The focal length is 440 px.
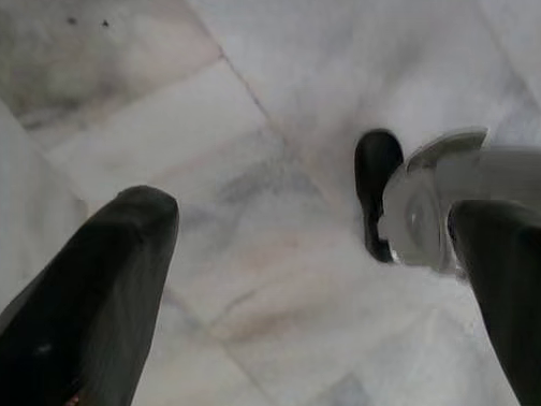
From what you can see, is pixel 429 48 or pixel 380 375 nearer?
pixel 429 48

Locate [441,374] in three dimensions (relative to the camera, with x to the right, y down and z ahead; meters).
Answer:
(0.266, 0.265, 0.678)

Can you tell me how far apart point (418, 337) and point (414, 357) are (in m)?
0.032

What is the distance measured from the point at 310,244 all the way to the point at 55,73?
0.448m

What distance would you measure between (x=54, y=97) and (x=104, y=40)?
4.46 inches

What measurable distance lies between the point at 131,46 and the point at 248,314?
1.409ft

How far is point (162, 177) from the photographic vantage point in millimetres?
651

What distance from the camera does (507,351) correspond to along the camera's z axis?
0.081 metres

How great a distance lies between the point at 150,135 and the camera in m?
0.640

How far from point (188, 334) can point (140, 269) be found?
2.159 feet

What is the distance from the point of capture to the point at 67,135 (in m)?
0.653

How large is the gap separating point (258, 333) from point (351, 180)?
27.6 cm

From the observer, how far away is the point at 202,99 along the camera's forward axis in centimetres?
62.2

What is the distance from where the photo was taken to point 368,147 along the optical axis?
1.988 feet

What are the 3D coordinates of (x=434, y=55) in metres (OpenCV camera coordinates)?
(0.227, -0.204, 0.586)

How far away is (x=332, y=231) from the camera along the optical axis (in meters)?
0.645

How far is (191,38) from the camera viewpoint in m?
0.607

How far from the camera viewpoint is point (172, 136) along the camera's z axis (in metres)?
0.637

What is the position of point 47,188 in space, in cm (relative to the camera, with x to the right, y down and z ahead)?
(-33.6, -2.2, 67.2)
